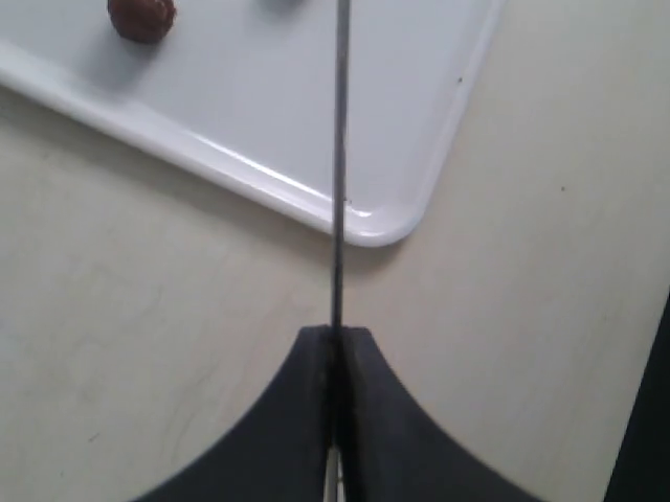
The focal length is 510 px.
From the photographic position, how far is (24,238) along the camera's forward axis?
0.719 feet

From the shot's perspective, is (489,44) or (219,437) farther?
(489,44)

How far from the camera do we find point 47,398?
0.215 metres

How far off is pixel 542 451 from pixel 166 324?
20.1 cm

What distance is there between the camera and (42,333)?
0.217 metres

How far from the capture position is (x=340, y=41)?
0.259 metres

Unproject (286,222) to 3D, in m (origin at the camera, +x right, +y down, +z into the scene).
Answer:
(-0.023, -0.002, 0.247)

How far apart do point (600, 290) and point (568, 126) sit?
9.3 centimetres

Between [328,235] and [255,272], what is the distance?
3.9cm

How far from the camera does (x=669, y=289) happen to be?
0.300 m

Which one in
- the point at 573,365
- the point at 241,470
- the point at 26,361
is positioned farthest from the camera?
the point at 573,365

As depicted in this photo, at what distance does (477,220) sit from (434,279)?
40 mm

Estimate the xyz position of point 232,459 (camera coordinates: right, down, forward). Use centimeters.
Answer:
(-1.3, 3.0, 6.6)

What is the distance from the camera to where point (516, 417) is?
0.882 feet

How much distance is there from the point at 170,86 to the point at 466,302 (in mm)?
180

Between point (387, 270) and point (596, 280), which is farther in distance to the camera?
point (596, 280)

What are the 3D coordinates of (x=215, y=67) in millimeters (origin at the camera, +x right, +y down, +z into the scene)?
(-55, -75, 243)

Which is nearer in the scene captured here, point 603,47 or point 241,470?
point 241,470

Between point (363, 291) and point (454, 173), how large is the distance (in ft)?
0.262

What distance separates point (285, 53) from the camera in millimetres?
252

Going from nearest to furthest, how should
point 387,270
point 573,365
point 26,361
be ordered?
point 26,361 → point 387,270 → point 573,365

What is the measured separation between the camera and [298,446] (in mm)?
70

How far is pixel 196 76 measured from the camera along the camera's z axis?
0.241 metres
